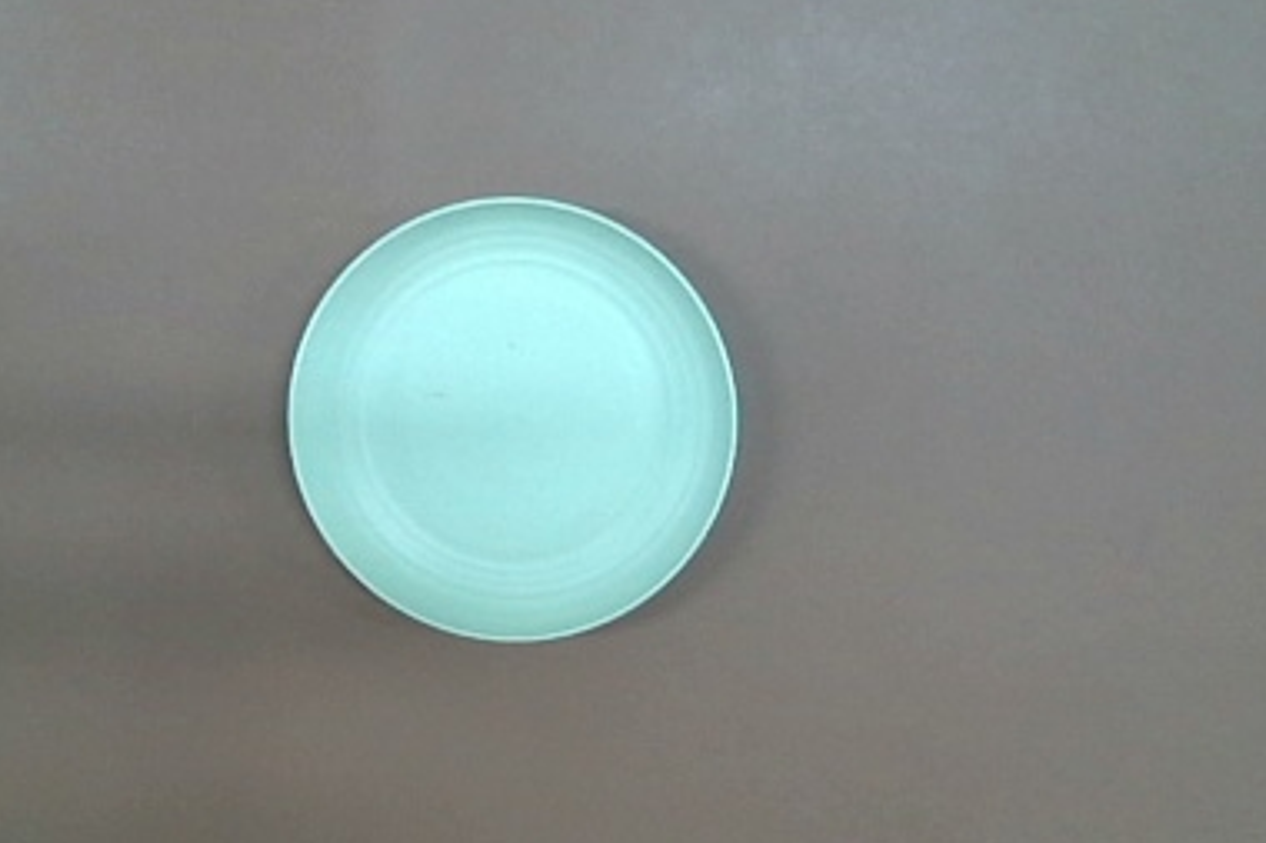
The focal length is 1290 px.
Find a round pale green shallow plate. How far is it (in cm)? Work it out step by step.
Pixel: (511, 411)
Edge pixels: (291, 419), (737, 419)
Size in pixels = 737 − 291 = 446 px
True size ≈ 22.4 cm
Distance = focal length × true size / size in pixels = 1290 × 22.4 / 446 = 64.8 cm
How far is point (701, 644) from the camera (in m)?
0.686
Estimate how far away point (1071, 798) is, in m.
0.693
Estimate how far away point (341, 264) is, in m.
0.657
